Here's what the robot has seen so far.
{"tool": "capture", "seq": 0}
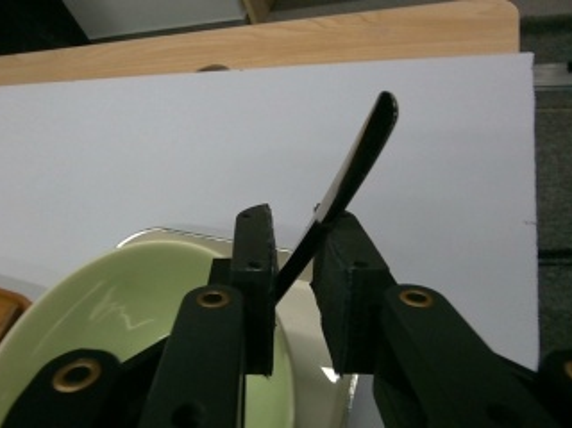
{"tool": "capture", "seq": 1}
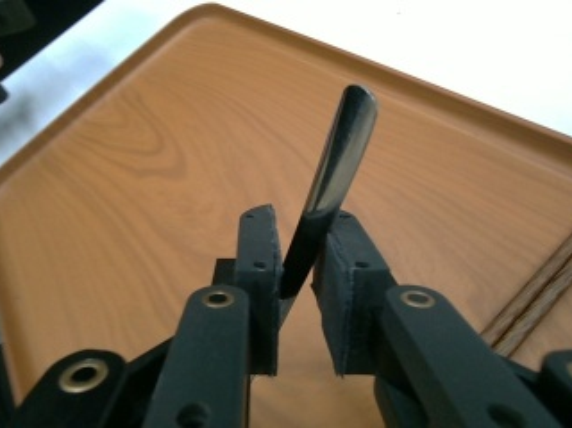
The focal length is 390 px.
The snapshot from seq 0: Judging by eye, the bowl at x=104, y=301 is 16 centimetres from the camera.
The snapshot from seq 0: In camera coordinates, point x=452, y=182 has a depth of 21 centimetres.
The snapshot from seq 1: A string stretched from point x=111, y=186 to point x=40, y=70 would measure 26 centimetres.
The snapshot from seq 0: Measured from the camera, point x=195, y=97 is 31 centimetres away.
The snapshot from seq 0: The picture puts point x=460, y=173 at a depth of 21 centimetres.
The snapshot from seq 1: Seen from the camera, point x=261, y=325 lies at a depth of 8 centimetres.
